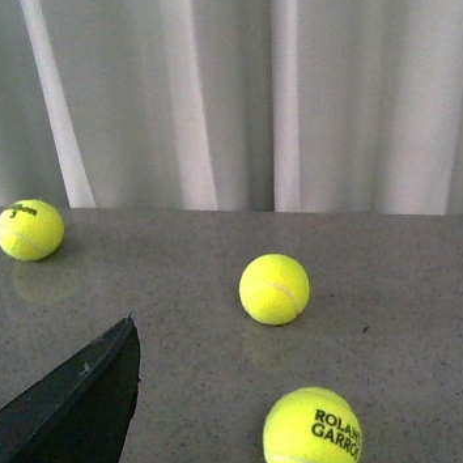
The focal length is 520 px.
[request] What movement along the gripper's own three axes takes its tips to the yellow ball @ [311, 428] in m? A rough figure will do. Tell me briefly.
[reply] Approximately 0.00m to the left, 0.21m down and 0.14m forward.
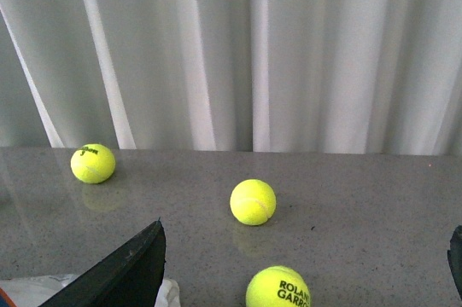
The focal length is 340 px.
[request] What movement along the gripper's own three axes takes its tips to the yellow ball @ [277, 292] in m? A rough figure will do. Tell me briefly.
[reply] Approximately 0.00m to the left, 0.21m down and 0.14m forward.
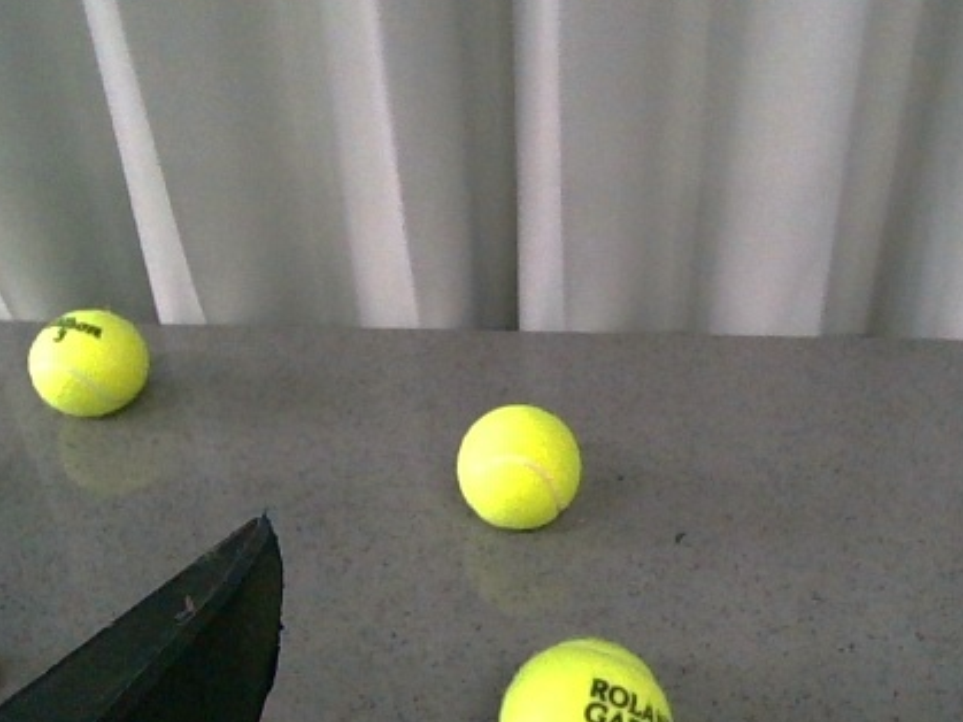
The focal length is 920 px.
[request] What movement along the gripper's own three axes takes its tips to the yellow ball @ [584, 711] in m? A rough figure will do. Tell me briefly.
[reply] Approximately 0.00m to the left, 0.21m down and 0.15m forward.
